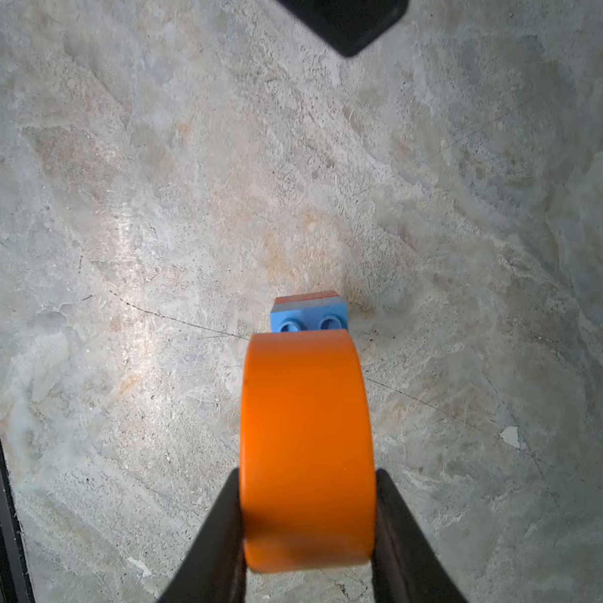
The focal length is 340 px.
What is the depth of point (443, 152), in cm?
24.9
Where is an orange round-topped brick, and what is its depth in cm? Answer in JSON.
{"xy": [306, 428], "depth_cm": 8.1}
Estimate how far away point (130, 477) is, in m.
0.26
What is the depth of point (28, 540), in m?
0.26
